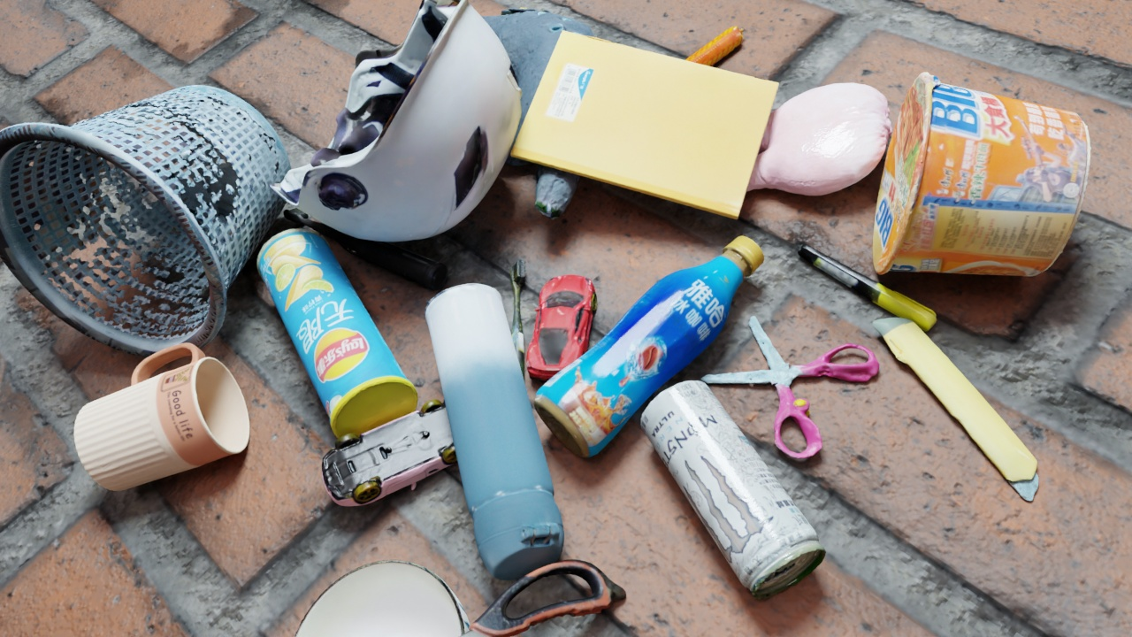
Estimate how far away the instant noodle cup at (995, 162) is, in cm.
60.5
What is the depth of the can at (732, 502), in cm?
55.3
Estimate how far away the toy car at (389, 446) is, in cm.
63.5
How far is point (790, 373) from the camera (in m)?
0.61
